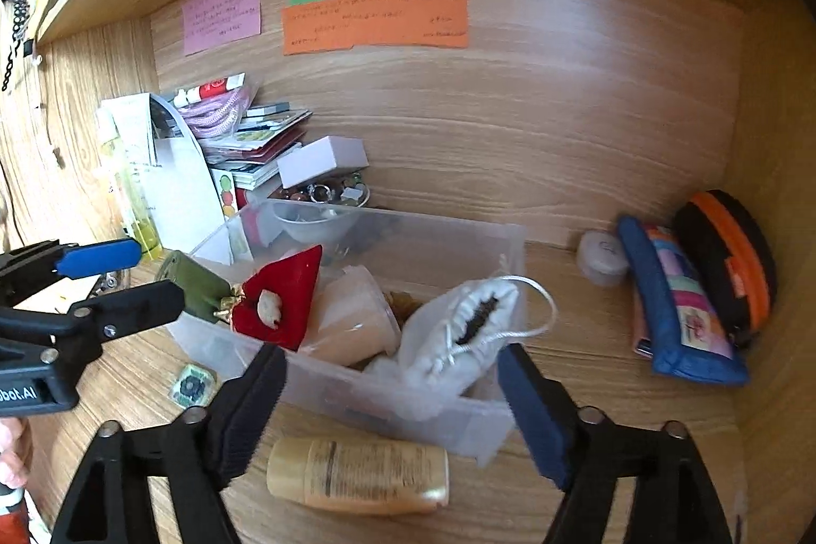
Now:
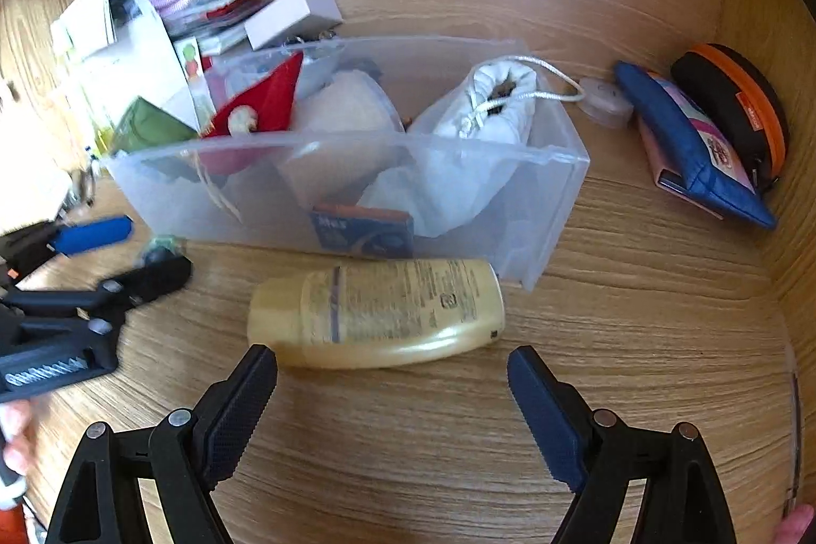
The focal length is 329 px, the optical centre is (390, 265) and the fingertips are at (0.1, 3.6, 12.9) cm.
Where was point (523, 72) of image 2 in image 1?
[507, 291]
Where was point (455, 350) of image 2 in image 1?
[409, 511]
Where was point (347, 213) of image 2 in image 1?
[345, 403]
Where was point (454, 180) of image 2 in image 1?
[425, 401]
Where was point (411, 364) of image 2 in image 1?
[378, 514]
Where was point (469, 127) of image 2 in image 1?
[441, 366]
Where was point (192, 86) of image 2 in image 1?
[228, 217]
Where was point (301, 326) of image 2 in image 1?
[304, 482]
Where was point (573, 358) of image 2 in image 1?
[505, 520]
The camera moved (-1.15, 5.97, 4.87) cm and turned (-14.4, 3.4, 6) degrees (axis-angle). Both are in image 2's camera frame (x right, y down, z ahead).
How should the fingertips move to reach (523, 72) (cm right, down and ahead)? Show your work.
Same point in image 1: (507, 291)
Lens distortion: too large to triangulate
Depth by eye: about 13.4 cm
Right of the camera: about 6.7 cm
Down from the camera: about -9.6 cm
Offset = (right, down, depth) - fingertips = (6.7, -9.6, 13.4) - (0.1, 3.6, 12.9) = (6.6, -13.2, 0.5) cm
Between the fingers? no
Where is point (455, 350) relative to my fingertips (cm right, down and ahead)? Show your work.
Same point in image 1: (409, 511)
Lens distortion: too large to triangulate
Depth by eye: about 12.1 cm
Right of the camera: about 2.5 cm
Down from the camera: about 3.3 cm
Offset = (right, down, depth) - fingertips = (2.5, 3.3, 12.1) - (0.1, 3.6, 12.9) = (2.4, -0.3, -0.8) cm
Between the fingers? maybe
